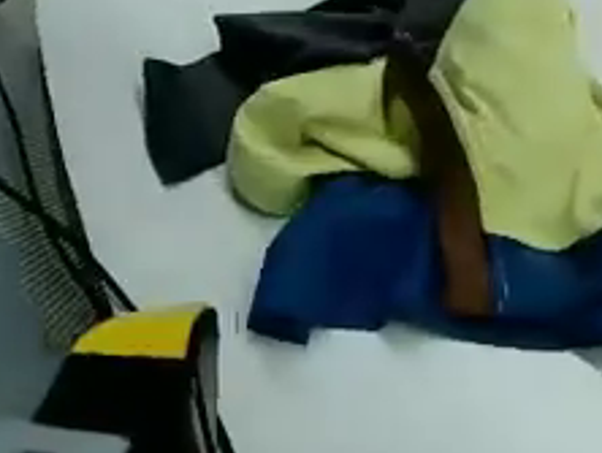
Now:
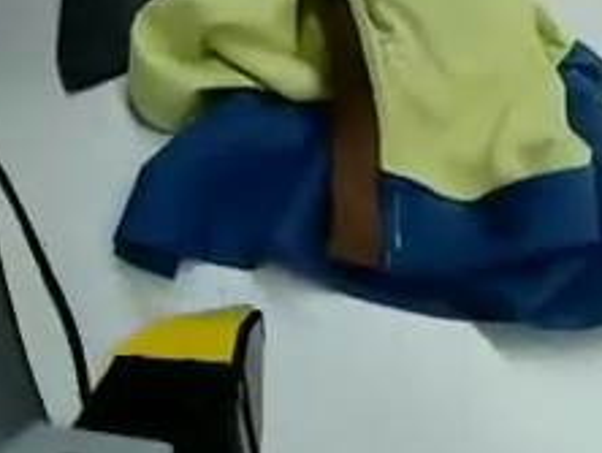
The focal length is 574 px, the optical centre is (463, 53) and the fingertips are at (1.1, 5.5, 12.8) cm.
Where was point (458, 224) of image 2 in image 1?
[553, 270]
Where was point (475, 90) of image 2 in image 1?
[550, 155]
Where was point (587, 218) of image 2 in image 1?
out of view
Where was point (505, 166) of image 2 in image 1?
[585, 218]
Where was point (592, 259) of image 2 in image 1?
out of view
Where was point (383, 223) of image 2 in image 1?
[491, 277]
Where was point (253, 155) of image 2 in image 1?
[366, 230]
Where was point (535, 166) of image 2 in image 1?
out of view
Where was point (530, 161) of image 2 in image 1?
out of view
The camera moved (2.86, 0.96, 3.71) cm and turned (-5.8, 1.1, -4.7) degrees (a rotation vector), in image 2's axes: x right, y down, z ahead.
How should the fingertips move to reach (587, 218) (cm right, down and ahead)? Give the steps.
Same point in image 1: out of view, so can't triangulate
Depth: about 19.3 cm
Right of the camera: about 4.3 cm
Down from the camera: about 5.8 cm
From the fingertips = (right, down, depth) - fingertips = (4.3, 5.8, 19.3) - (1.1, 5.5, 12.8) = (3.2, 0.3, 6.5) cm
If I closed now, would that point be between the fingertips? no
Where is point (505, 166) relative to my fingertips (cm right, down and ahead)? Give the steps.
Same point in image 1: (585, 218)
Lens distortion: too large to triangulate
Depth: about 20.9 cm
Right of the camera = (x - centre x) * depth / focal length = (505 - 463) * 20.9 / 574 = 1.5 cm
Down from the camera = (y - centre y) * depth / focal length = (166 - 53) * 20.9 / 574 = 4.1 cm
From the fingertips = (right, down, depth) - fingertips = (1.5, 4.1, 20.9) - (1.1, 5.5, 12.8) = (0.4, -1.4, 8.1) cm
If I closed now, would that point be between the fingertips? no
